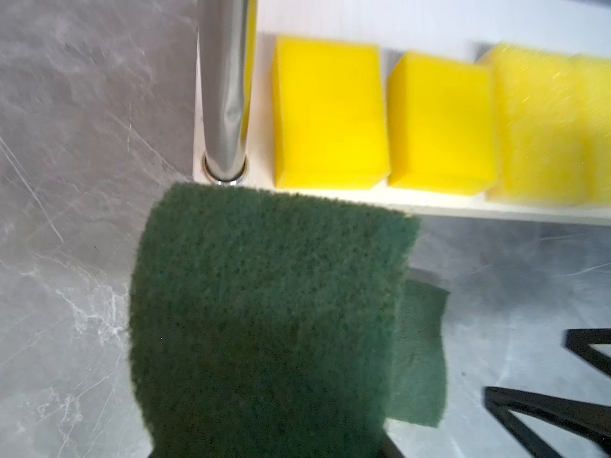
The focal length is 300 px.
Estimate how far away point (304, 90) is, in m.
0.188
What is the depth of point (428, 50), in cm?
24.6
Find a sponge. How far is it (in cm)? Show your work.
Position in the image: (326, 75)
Edges: (273, 114), (385, 110)
Size in pixels = √((385 - 273)² + (114 - 110)²) = 112 px
Physical size ≈ 7.3 cm
Depth = focal length · physical size / size in pixels = 300 · 7.3 / 112 = 19.6 cm
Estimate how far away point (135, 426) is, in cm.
23.4
